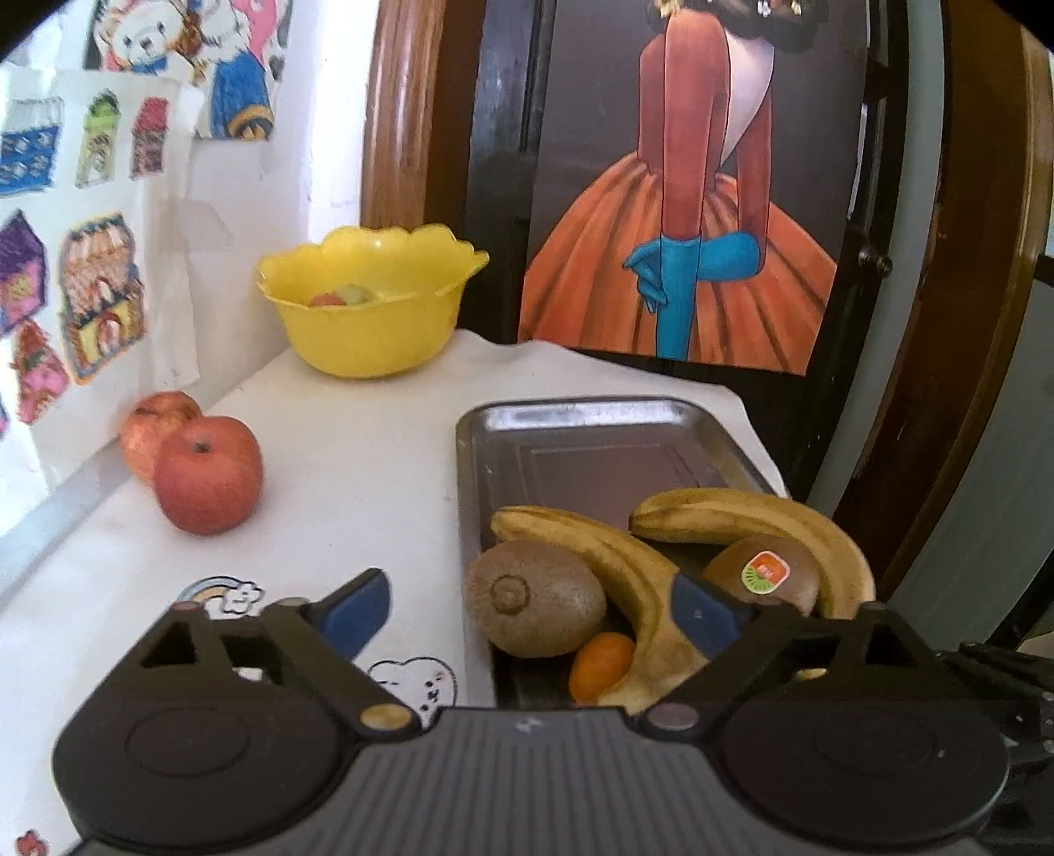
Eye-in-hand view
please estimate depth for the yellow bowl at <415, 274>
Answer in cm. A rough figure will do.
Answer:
roughly 49 cm
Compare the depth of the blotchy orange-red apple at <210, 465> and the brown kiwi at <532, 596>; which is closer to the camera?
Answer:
the brown kiwi
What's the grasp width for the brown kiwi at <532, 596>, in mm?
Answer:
roughly 48 mm
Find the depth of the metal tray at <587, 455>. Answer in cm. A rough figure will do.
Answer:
roughly 35 cm
